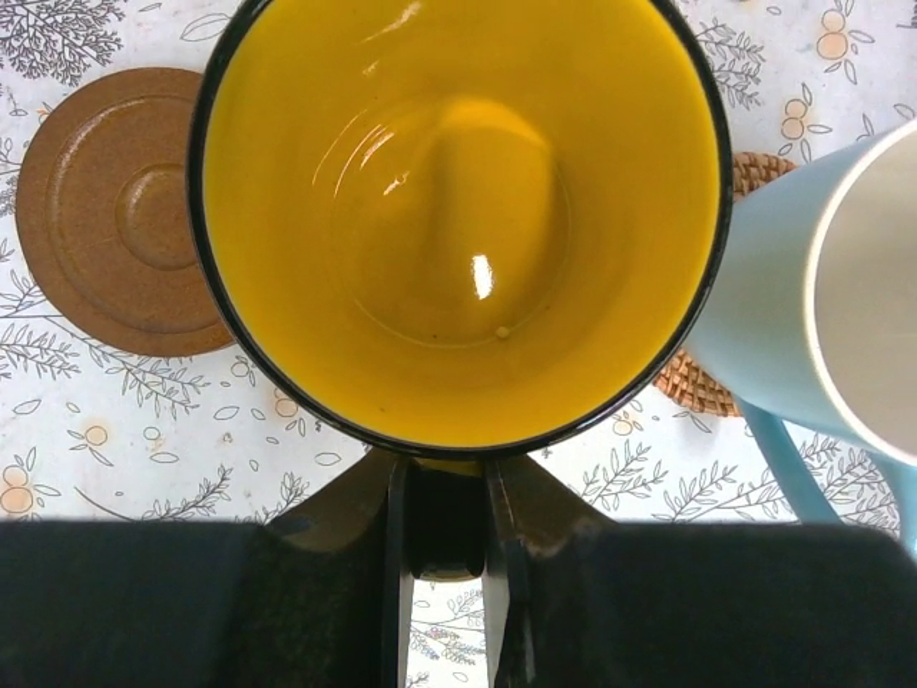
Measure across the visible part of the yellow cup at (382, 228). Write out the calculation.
True span ~ 8.4 cm
Edges: (194, 228), (725, 228)
Span in the image = 725 - 194 = 531 px
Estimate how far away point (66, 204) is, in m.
0.209
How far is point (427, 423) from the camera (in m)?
0.105
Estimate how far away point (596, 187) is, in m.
0.121
